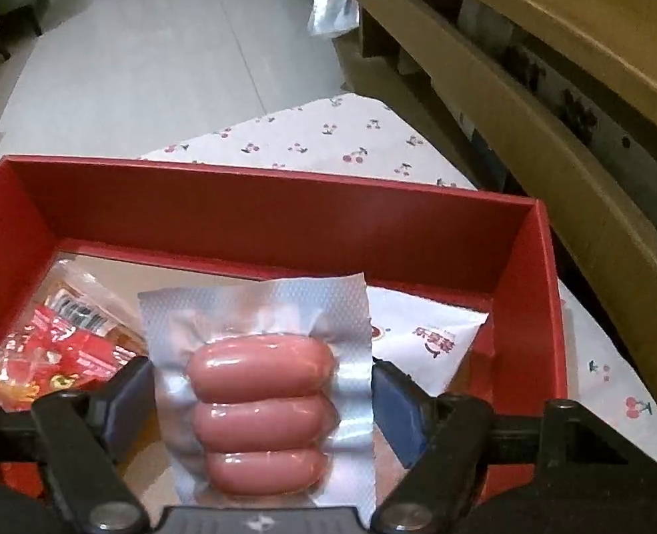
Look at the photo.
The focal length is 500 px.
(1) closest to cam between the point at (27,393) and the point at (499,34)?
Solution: the point at (27,393)
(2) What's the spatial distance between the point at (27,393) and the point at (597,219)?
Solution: 29.6 cm
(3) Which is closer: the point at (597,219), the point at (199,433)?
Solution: the point at (199,433)
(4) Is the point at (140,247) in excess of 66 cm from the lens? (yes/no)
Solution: no
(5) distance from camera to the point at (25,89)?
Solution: 100.9 cm
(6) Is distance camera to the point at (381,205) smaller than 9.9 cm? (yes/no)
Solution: no
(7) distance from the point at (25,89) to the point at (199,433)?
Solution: 123.0 cm
